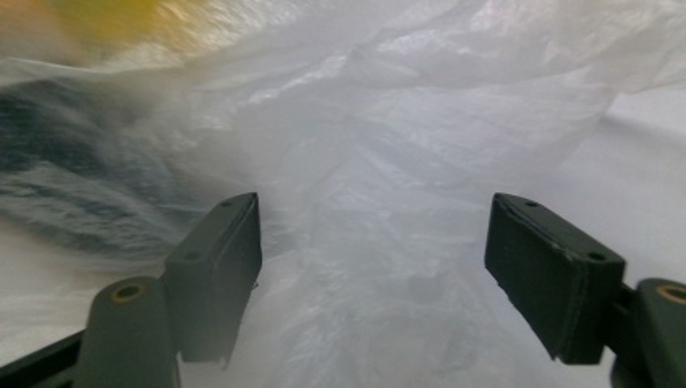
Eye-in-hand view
Q: Tell me how far into the scene pixel (665, 94) sits, measured from the camera. Report lengths in inches.
A: 7.3 inches
Q: For this image, determine the depth of pixel (647, 170). Report lengths in inches.
A: 6.4 inches
Q: Distance from pixel (105, 131) to pixel (665, 94) in inches?
A: 11.2 inches
Q: I want to know how far pixel (241, 188) is from pixel (39, 131). Report lengths in inches.
A: 3.5 inches
Q: Camera-to-pixel (361, 133) range in inches?
A: 6.9 inches
Q: Please tell me the depth of pixel (241, 188) as seen from the camera. Report lengths in inches.
A: 6.7 inches
Q: Give me the depth of pixel (387, 52). Report lengths in inches.
A: 7.1 inches
